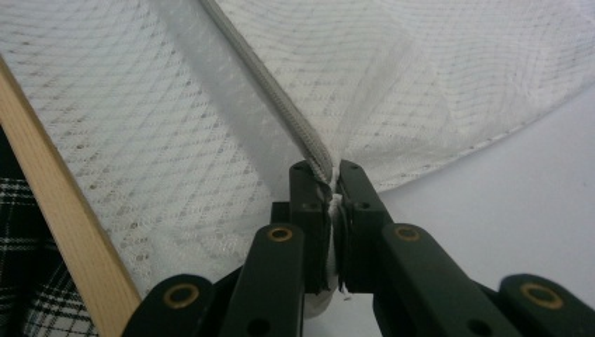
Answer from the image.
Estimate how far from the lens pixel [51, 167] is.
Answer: around 102 millimetres
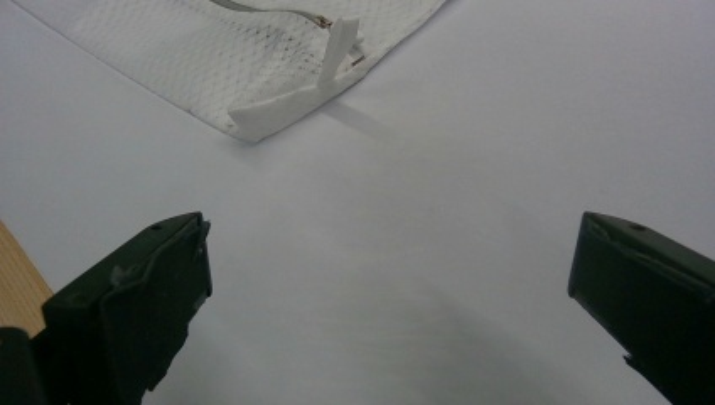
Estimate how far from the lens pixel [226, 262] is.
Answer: around 153 millimetres
